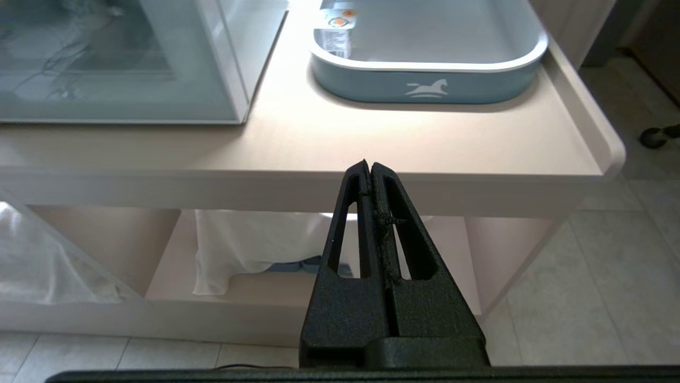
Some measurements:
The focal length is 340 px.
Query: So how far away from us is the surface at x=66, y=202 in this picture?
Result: 0.528 meters.
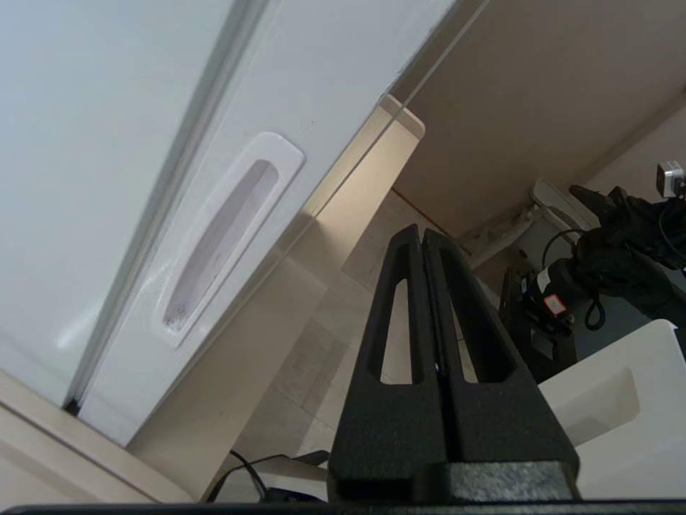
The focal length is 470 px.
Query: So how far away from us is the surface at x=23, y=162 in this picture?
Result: 0.203 meters.
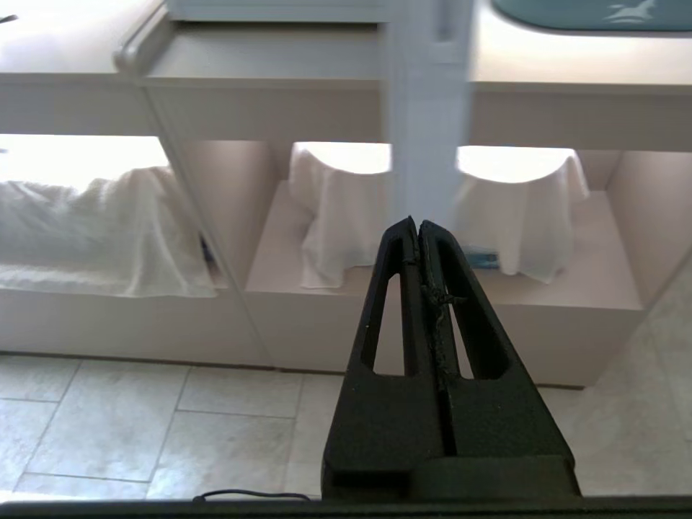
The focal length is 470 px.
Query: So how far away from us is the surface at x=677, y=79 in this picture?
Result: 0.528 meters.
